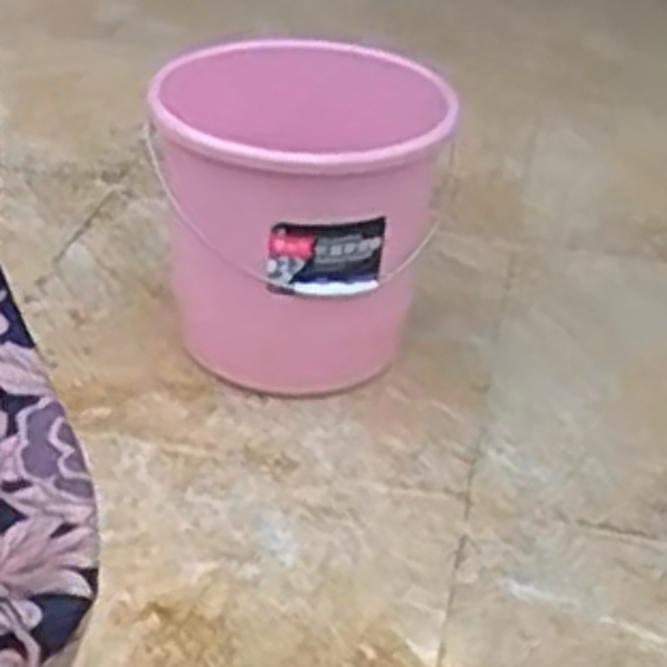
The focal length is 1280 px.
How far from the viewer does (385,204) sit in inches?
53.69

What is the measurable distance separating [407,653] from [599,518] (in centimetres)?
31.2

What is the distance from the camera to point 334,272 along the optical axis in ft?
4.421

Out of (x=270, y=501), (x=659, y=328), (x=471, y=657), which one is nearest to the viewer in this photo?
(x=471, y=657)

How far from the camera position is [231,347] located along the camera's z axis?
1.536m

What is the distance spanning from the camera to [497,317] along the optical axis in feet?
5.557

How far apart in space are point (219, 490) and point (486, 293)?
0.577 meters

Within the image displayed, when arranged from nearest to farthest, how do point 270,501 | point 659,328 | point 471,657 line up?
point 471,657, point 270,501, point 659,328

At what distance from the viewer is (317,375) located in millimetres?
1540

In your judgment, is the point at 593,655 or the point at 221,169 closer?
the point at 593,655

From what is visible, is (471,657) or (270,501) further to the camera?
(270,501)

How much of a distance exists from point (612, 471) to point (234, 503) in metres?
0.423

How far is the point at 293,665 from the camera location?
1129 mm

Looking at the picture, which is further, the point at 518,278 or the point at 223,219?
the point at 518,278

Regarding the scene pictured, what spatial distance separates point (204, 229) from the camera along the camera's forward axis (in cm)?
136.0

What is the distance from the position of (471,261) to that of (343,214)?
0.482 metres

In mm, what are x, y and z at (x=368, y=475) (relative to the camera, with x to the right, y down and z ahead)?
(37, 152, 1370)

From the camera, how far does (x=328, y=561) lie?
48.90 inches

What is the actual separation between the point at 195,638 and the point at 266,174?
48.5 cm

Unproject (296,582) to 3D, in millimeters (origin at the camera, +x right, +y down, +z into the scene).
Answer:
(-36, 237, 1216)

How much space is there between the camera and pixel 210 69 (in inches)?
55.09

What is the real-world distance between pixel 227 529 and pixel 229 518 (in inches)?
0.59

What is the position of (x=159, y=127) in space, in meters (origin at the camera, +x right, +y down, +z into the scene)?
(-0.186, -0.220, 1.353)
